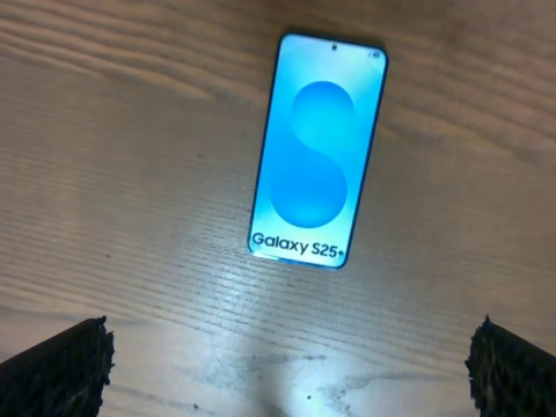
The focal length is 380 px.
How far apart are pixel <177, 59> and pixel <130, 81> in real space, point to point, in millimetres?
38 millimeters
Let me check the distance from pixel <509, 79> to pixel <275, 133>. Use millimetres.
168 millimeters
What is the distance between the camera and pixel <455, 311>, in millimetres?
291 millimeters
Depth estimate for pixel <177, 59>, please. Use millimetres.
264 millimeters
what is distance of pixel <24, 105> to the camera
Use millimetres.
276 millimeters
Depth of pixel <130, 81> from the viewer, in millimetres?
269 millimeters
